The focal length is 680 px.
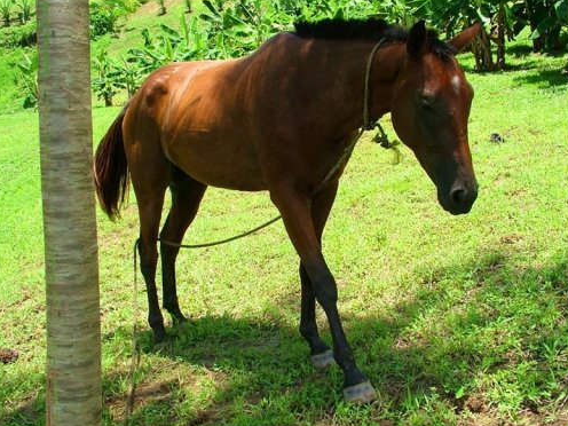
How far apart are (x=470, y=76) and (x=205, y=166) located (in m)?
9.19

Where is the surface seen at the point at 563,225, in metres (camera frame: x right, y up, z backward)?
(2.07, -0.09, -4.99)

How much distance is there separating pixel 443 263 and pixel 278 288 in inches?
51.4

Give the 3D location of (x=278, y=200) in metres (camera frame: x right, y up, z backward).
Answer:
(-0.03, 0.07, -3.76)

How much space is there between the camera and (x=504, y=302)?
404 centimetres

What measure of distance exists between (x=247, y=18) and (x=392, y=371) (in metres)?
13.5

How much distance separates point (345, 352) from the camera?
11.7ft

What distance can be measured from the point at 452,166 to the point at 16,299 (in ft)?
15.6

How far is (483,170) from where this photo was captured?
270 inches

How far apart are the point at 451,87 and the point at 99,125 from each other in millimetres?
11435

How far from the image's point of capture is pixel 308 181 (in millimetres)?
3709

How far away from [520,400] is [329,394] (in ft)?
3.31

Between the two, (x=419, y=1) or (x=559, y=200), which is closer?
(x=559, y=200)

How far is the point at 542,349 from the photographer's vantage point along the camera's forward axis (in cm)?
347

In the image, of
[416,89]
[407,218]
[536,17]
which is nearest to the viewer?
[416,89]

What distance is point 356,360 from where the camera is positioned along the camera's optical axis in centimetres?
394

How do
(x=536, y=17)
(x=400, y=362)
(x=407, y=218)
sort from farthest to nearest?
(x=536, y=17)
(x=407, y=218)
(x=400, y=362)

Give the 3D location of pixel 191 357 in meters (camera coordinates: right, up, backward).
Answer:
(-0.62, -0.97, -4.54)

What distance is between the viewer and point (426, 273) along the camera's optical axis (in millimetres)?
4863

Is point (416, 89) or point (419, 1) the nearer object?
point (416, 89)

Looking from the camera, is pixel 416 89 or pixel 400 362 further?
pixel 400 362

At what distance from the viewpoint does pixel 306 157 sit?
12.0 feet

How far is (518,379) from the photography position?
3.30 m
